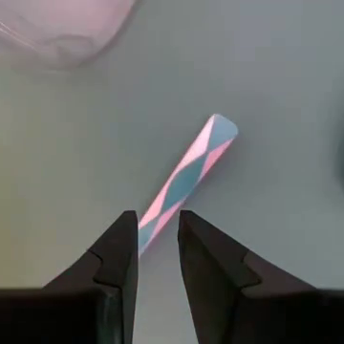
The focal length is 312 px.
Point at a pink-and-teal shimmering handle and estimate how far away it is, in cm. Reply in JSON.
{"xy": [195, 167], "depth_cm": 12.0}
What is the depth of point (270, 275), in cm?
6.2
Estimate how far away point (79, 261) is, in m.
0.068
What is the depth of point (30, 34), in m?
0.117
